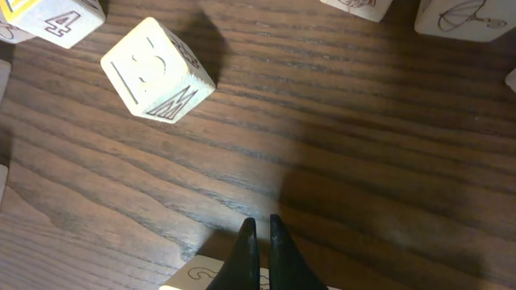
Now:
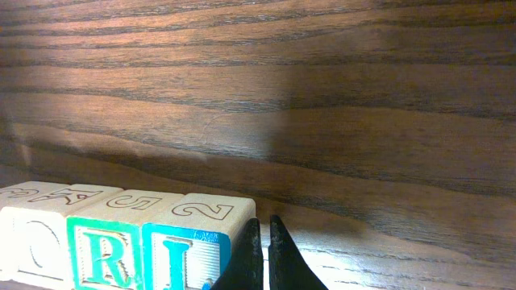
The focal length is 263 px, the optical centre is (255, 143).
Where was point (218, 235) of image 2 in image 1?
moved
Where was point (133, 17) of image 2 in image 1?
[401, 119]
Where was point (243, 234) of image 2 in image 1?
on the gripper
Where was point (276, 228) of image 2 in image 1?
on the gripper
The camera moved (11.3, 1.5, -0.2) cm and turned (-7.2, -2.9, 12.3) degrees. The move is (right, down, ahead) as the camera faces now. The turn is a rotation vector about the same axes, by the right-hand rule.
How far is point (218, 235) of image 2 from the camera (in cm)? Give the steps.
In image 1: it moved, so can't triangulate
Estimated depth ~ 7.5 cm
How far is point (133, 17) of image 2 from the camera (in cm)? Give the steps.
In image 1: (401, 119)
Lens distortion: small
Corrected for the turn = (401, 119) rotated by (7.2, 2.9, -12.3) degrees = (411, 50)
Disparity in x = 411 - 133 = 278 px
Pixels from centre = 411 - 255 = 156 px
Depth = (focal length * move right - pixels from centre * move ahead) / disparity = (263 * 11.3 - 156 * (-0.2)) / 278 = (2971.9 - (-31.2)) / 278 = 3003.1 / 278 = 10.8 cm
